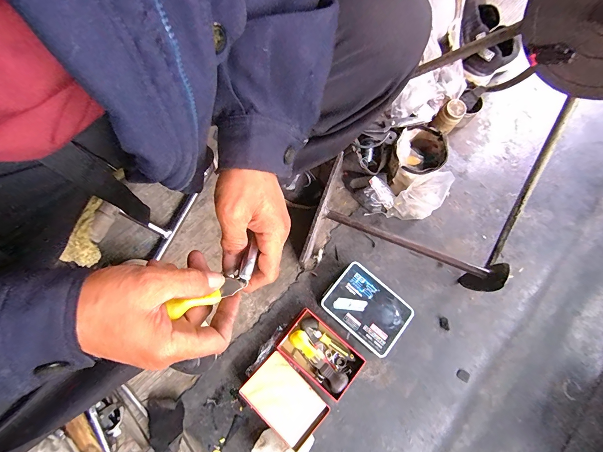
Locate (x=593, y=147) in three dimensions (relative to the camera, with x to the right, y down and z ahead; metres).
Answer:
(0.716, -0.192, 0.737)

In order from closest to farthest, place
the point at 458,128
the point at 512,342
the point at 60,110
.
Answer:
1. the point at 60,110
2. the point at 512,342
3. the point at 458,128

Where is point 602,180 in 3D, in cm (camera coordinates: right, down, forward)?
(71.8, -10.8, 71.7)

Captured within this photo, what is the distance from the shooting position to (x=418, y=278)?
2.116 feet

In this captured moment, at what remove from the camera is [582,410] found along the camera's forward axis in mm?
581

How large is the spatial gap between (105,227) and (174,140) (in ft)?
0.952

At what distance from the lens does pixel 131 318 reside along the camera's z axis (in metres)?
0.204

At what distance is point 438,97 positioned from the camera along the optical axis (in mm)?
641

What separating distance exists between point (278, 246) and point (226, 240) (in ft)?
0.159

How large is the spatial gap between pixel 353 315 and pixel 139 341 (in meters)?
0.440

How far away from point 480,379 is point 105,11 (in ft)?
2.486

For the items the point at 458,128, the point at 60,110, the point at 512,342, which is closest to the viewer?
the point at 60,110

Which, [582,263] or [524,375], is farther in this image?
[582,263]

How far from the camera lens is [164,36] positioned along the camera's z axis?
15.8cm

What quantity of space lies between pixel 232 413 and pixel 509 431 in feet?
1.738

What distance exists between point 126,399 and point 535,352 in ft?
2.641

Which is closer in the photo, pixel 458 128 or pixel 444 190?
pixel 444 190

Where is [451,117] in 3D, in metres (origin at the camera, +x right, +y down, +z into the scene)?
(0.325, -0.234, 0.650)

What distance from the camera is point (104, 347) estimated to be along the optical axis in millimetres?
206

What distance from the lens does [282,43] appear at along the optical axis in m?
0.245

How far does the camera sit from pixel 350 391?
58.4 cm

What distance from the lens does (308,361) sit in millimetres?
590
